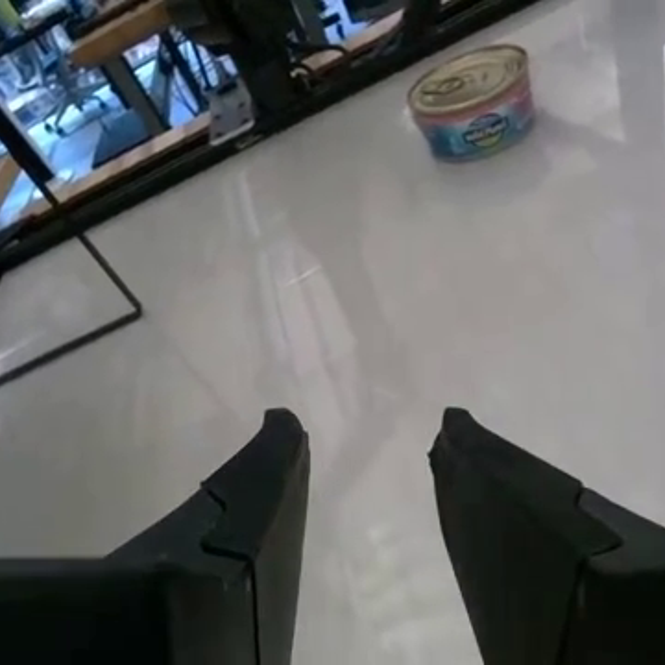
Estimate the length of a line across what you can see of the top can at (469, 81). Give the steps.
True size ≈ 8.3 cm
Endpoints: (411, 108), (525, 56)
Size in pixels = √((525 - 411)² + (108 - 56)²) = 125 px
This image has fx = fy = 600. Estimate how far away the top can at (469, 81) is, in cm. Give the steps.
Depth = focal length · true size / size in pixels = 600 · 8.3 / 125 = 39.8 cm
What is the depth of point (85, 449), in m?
0.382
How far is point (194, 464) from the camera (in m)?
0.331
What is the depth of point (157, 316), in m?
0.460
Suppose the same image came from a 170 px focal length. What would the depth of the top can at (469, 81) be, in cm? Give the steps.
Depth = focal length · true size / size in pixels = 170 · 8.3 / 125 = 11.3 cm
